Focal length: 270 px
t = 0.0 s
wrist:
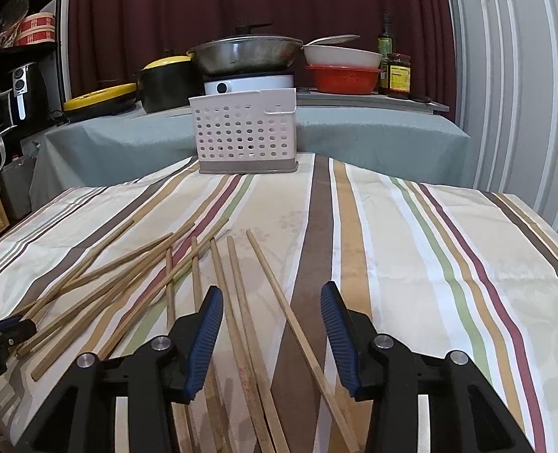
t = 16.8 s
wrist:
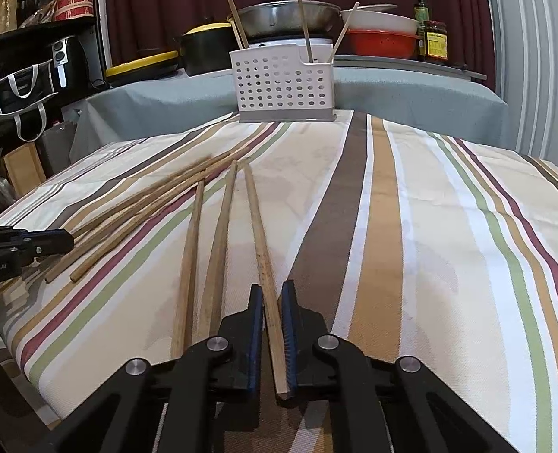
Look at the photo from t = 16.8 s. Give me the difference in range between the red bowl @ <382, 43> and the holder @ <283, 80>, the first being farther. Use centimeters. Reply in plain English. Along the optical axis, the red bowl @ <382, 43> is offset behind the holder @ <283, 80> by 9.5 centimetres.
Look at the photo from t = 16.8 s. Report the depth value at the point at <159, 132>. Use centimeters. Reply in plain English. The range from the camera to the point at <159, 132> is 69.8 centimetres.
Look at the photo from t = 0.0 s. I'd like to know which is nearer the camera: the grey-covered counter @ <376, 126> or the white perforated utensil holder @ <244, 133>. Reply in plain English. In the depth comparison of the grey-covered counter @ <376, 126> and the white perforated utensil holder @ <244, 133>, the closer one is the white perforated utensil holder.
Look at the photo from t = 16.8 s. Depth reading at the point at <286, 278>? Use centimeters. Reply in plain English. The photo places the point at <286, 278> at a depth of 14.2 centimetres.
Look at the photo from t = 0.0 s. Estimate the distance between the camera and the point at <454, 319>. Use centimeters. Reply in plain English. The point at <454, 319> has a depth from the camera of 16.5 centimetres.
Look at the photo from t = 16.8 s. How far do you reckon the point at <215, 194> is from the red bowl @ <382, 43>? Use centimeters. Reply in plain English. Between the point at <215, 194> and the red bowl @ <382, 43>, the distance is 59.9 centimetres.
